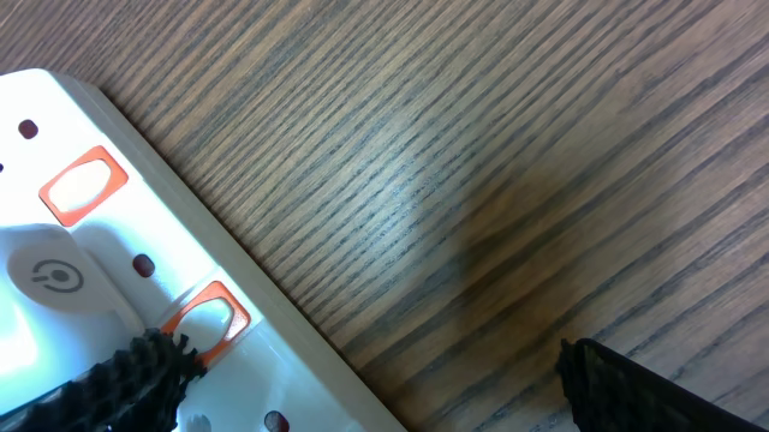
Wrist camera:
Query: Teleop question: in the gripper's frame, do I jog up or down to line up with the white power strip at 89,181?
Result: up
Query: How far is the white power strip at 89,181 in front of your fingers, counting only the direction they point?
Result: ~33 millimeters
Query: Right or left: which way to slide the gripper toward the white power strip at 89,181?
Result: left
